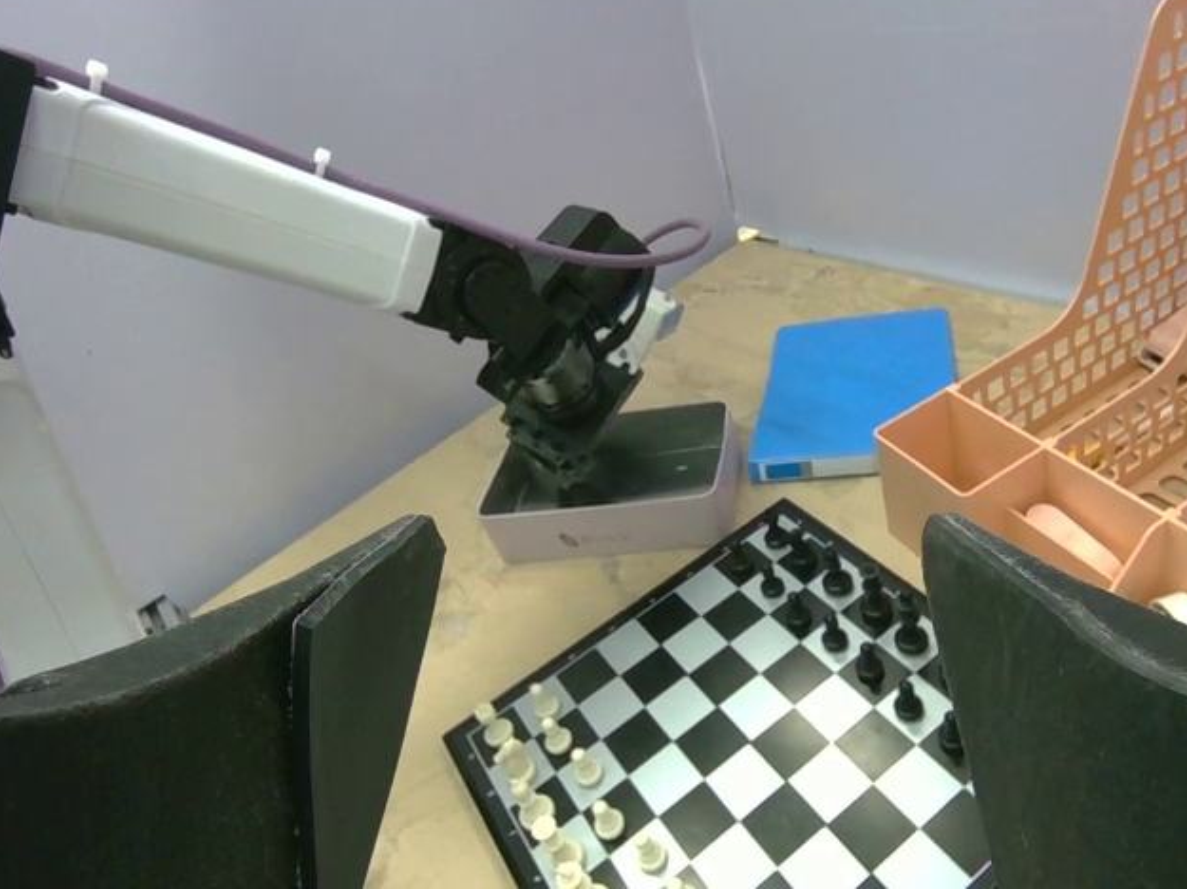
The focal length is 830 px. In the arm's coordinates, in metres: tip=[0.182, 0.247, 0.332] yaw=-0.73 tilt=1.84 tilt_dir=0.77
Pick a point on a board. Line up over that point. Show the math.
Board: at (792, 789)
Going straight down, the gripper lands: below the picture
Gap right in the picture ≈ -0.022 m
Gap up in the picture ≈ 0.132 m
Picture right, in the arm's axes = (cos(yaw), sin(yaw)) = (cos(-0.73), sin(-0.73)) = (0.745, -0.667)
Picture up, in the arm's axes = (-sin(yaw), cos(yaw)) = (0.667, 0.745)
Move = gap right · picture right + gap up · picture up = -0.022 · (0.745, -0.667) + 0.132 · (0.667, 0.745) = (0.072, 0.113) m
New position = tip + move = (0.182, 0.247) + (0.072, 0.113) = (0.254, 0.360) m
Length of the move = √(0.072² + 0.113²) = 0.134 m
Lined up before moving (within 0.02 m)? 0.134 ≥ 0.02, so no
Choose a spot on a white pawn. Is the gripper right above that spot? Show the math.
White pawn: at (496, 728)
Going straight down, the gripper lands: below the picture
Gap right in the picture ≈ -0.196 m
Gap up in the picture ≈ 0.194 m
Picture right, in the arm's axes = (cos(yaw), sin(yaw)) = (cos(-0.73), sin(-0.73)) = (0.745, -0.667)
Picture up, in the arm's axes = (-sin(yaw), cos(yaw)) = (0.667, 0.745)
Move = gap right · picture right + gap up · picture up = -0.196 · (0.745, -0.667) + 0.194 · (0.667, 0.745) = (-0.017, 0.275) m
New position = tip + move = (0.182, 0.247) + (-0.017, 0.275) = (0.165, 0.522) m
Length of the move = √((-0.017)² + 0.275²) = 0.276 m
Lined up (within 0.02 m)? 0.276 ≥ 0.02, so no
